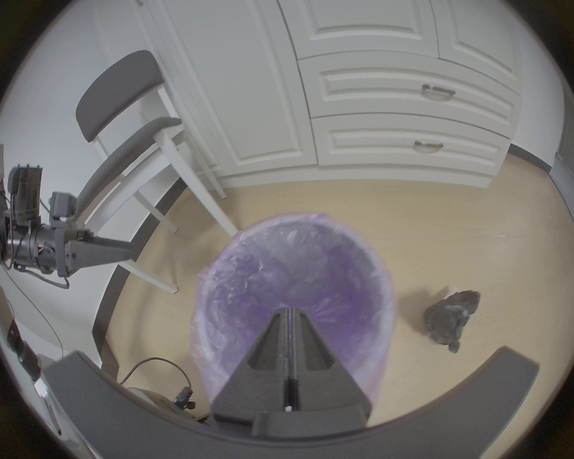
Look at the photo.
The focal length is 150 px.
What's the camera depth reading for the spot at [423, 161]?
roughly 41.5 cm

What's the camera depth reading for the spot at [157, 187]?
roughly 82.6 cm

What's the camera depth reading for the spot at [362, 202]?
roughly 51.2 cm

What's the camera depth reading for the spot at [232, 345]?
roughly 15.5 cm

What's the camera depth reading for the spot at [259, 217]?
roughly 60.8 cm

What's the camera depth reading for the spot at [234, 264]?
roughly 21.9 cm

I'd like the distance from the camera to the spot at [208, 331].
roughly 15.6 cm

What is the direct line distance between the spot at [232, 345] and the spot at [157, 187]?
roughly 112.5 cm

